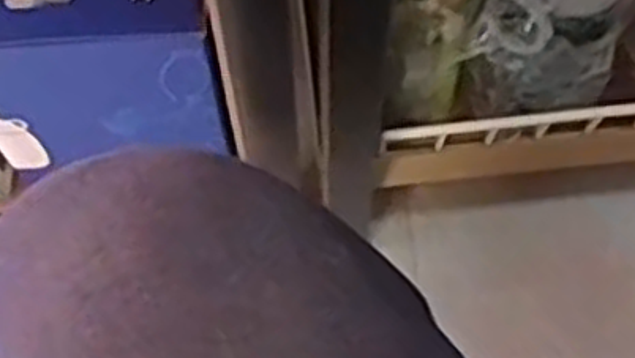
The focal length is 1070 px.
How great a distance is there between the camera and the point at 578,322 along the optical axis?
2.538ft

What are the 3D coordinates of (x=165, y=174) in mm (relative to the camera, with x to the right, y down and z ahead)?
(-38, -1, 266)

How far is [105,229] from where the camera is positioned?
254 millimetres

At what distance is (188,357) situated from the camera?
9.21 inches

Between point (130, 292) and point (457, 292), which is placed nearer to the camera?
point (130, 292)

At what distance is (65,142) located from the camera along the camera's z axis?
0.616 meters

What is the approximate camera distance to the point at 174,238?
249 mm

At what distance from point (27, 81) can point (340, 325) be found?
13.42 inches

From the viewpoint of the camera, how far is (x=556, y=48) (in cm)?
59.0

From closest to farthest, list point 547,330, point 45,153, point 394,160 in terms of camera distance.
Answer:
1. point 45,153
2. point 394,160
3. point 547,330

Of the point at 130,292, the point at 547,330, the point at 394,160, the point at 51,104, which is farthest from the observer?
the point at 547,330

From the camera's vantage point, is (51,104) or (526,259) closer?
(51,104)

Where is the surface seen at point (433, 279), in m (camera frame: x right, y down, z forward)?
(0.085, 0.074, 0.778)

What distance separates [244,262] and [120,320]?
0.031 metres

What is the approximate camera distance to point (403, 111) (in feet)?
2.272

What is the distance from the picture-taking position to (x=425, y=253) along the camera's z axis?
0.784 m

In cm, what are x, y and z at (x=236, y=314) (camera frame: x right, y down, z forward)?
(-1.8, 3.1, 24.0)

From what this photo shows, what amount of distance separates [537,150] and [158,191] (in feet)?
1.606

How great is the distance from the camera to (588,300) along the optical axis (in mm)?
782

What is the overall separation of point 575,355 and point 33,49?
44.9 cm

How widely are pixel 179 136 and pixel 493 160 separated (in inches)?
8.89

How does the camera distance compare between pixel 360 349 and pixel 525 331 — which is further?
pixel 525 331

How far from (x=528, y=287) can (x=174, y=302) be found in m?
0.574
